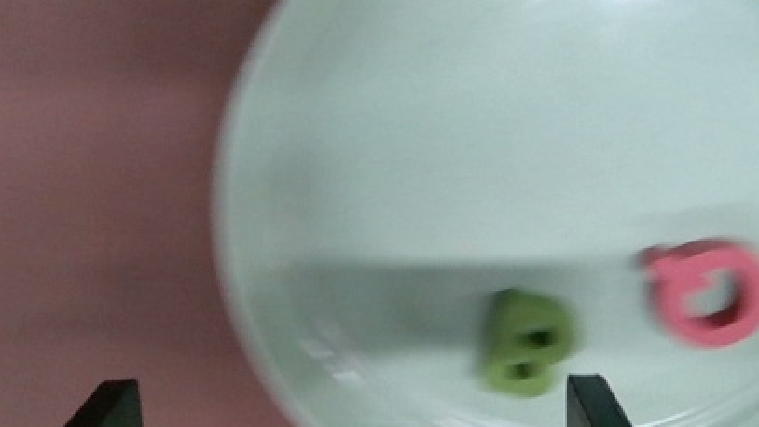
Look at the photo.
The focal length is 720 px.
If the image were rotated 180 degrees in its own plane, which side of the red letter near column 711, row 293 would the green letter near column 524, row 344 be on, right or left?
right

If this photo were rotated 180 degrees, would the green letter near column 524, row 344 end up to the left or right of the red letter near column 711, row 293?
right

